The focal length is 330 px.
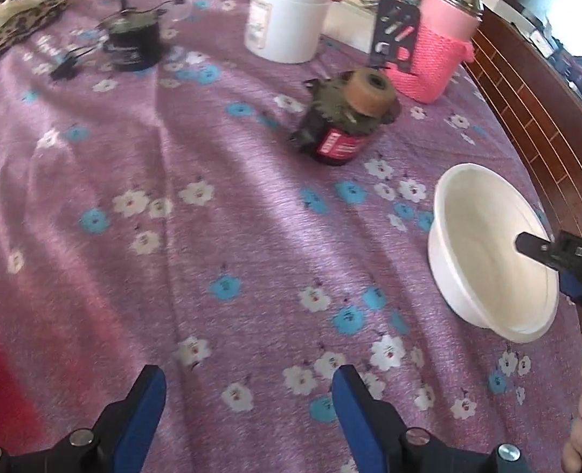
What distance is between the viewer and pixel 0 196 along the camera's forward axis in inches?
7.62

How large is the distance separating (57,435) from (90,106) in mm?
282

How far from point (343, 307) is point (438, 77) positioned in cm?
30.6

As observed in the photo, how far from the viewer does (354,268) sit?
9.26 inches

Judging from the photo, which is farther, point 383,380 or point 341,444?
point 383,380

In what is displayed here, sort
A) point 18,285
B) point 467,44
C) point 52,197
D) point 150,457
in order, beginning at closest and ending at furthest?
point 150,457
point 18,285
point 52,197
point 467,44

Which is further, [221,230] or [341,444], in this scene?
[221,230]

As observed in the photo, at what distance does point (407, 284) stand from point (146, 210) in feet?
0.663

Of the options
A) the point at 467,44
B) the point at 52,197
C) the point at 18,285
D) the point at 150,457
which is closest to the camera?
the point at 150,457

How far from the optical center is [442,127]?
1.190ft

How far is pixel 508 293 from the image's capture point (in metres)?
0.263

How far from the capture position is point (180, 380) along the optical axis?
0.174 meters

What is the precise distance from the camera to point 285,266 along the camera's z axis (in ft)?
0.748

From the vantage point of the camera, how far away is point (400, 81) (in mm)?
369

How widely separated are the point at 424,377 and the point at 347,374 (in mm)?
141

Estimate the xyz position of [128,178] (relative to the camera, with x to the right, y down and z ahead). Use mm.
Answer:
(-122, -48, 230)

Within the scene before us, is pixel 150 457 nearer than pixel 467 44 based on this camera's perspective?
Yes

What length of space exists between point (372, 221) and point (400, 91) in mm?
221

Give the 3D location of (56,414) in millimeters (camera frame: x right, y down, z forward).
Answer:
(-139, 103, 140)

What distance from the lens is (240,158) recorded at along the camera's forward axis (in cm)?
25.9

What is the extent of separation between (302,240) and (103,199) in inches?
5.94

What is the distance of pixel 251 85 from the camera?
301mm

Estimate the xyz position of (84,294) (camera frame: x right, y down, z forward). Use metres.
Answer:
(-0.132, 0.034, 0.181)
